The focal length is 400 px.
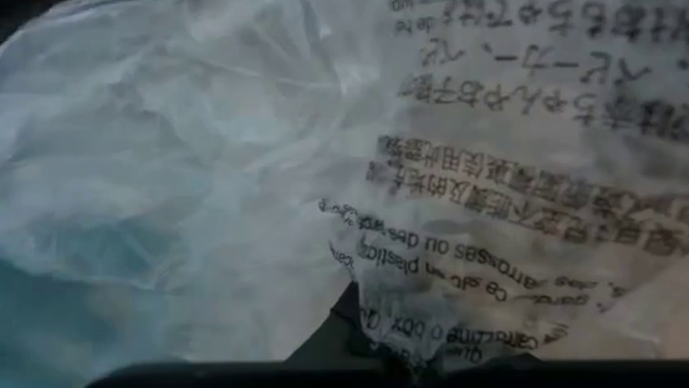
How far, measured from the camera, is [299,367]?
1.37 inches

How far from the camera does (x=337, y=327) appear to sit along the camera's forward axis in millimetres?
67

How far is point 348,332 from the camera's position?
6.6 centimetres

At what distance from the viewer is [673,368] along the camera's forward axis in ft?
0.112

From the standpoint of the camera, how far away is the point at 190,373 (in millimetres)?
34

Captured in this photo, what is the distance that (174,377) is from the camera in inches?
1.34

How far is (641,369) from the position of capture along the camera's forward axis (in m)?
0.034

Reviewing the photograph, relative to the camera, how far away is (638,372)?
0.034 m

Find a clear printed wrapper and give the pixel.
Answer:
[514, 194]
